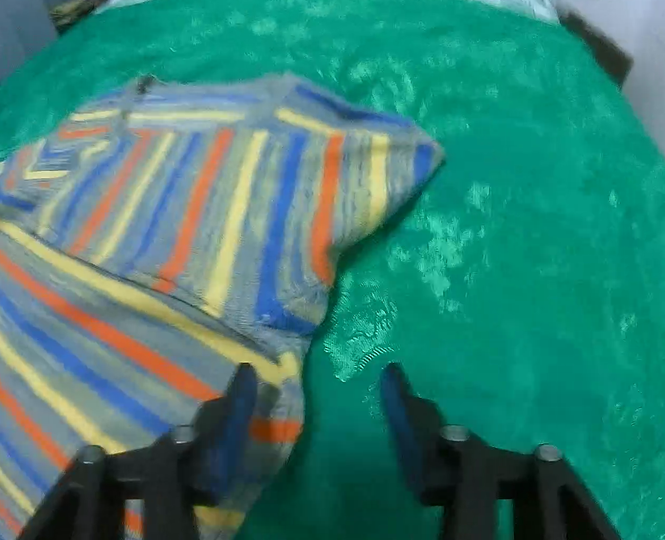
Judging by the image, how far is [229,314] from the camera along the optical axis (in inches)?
5.71

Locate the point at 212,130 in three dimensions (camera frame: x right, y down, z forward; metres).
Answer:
(-0.084, -0.101, 0.208)

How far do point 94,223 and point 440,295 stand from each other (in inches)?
8.46

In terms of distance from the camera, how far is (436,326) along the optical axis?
0.482ft

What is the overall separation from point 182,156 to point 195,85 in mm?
116

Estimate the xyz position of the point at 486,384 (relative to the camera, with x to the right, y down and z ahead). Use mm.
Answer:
(71, 51, 132)

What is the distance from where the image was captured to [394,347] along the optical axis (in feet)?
0.473

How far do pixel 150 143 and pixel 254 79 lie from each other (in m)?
0.111

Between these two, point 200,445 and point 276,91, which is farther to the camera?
point 276,91

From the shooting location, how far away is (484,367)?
13.6 centimetres

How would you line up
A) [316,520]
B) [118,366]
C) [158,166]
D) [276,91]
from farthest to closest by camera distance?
1. [276,91]
2. [158,166]
3. [118,366]
4. [316,520]

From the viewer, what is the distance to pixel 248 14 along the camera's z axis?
0.394 meters

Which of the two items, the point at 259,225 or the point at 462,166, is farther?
the point at 462,166

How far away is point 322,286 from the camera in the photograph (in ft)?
0.496

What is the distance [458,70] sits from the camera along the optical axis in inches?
10.48

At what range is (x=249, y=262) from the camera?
0.156 meters

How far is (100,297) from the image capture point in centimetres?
14.9

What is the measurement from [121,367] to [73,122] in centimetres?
30.6

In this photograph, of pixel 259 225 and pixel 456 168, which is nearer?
pixel 259 225

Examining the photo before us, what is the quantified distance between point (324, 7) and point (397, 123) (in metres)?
0.360

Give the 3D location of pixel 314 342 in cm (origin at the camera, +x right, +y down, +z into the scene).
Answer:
(-0.8, 3.3, 14.7)

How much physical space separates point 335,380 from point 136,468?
0.305 feet

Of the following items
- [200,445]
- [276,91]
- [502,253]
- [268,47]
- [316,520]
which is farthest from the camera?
[268,47]
